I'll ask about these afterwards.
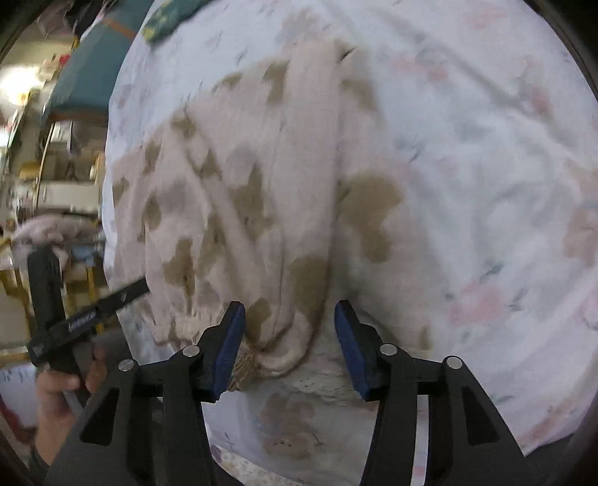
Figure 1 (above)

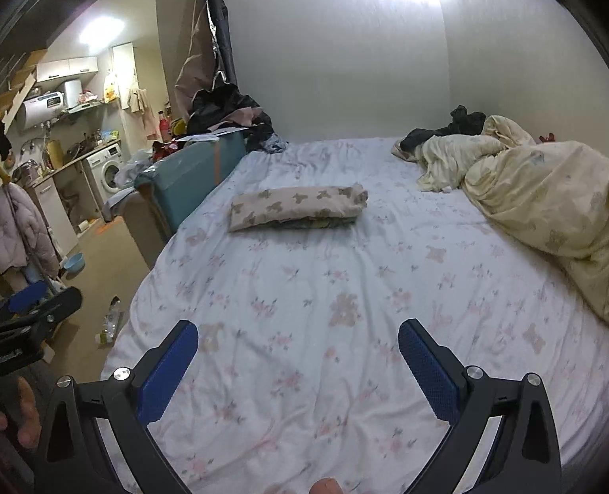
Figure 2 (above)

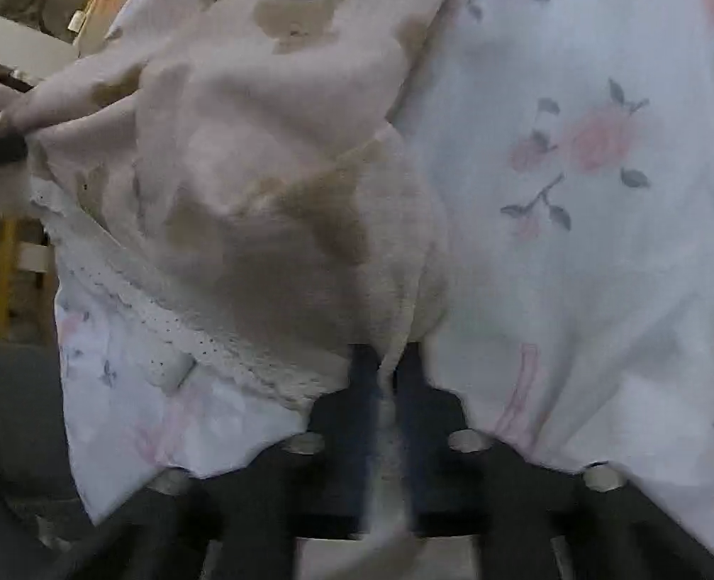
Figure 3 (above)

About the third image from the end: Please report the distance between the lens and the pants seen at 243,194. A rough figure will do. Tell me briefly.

Looks like 15 cm.

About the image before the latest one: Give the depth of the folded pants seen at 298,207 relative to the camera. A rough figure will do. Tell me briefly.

59 cm or so.

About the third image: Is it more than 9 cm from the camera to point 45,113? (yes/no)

yes

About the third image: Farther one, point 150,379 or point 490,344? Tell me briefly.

Point 150,379, by depth.

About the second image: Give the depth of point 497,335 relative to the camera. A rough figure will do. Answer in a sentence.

It's about 29 cm away.

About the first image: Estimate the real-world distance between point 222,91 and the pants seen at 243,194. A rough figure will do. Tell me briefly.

roughly 11 cm

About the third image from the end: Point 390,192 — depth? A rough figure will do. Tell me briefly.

11 cm.

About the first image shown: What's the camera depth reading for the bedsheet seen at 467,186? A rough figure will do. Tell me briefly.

Maybe 9 cm.

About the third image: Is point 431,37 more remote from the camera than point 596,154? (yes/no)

yes

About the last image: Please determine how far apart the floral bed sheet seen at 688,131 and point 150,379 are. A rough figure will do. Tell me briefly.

approx 22 cm

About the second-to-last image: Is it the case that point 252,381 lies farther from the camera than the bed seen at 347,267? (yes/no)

no

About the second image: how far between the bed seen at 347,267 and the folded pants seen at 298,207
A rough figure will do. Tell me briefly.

Around 20 cm, point to point.

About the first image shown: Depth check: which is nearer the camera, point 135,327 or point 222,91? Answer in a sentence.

Point 222,91 is in front.

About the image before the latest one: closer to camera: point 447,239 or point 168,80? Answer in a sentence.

Point 447,239 is nearer the lens.

